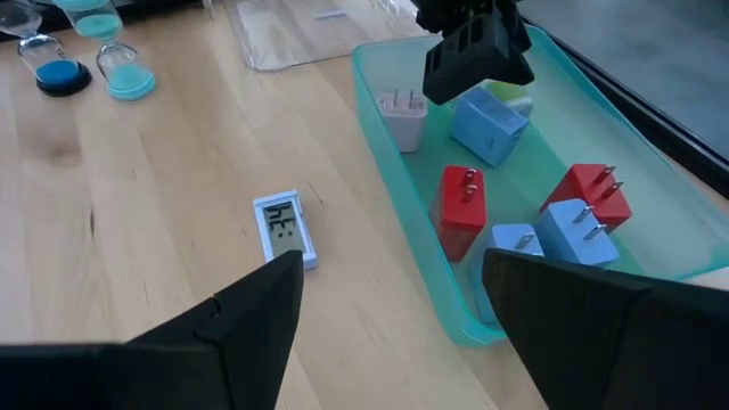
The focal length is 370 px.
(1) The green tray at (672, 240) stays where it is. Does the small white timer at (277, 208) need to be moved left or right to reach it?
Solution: Right
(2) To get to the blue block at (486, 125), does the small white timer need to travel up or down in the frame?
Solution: Up
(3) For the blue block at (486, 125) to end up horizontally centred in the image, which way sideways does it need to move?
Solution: Left
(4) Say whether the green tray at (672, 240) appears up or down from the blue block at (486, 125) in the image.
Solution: Down
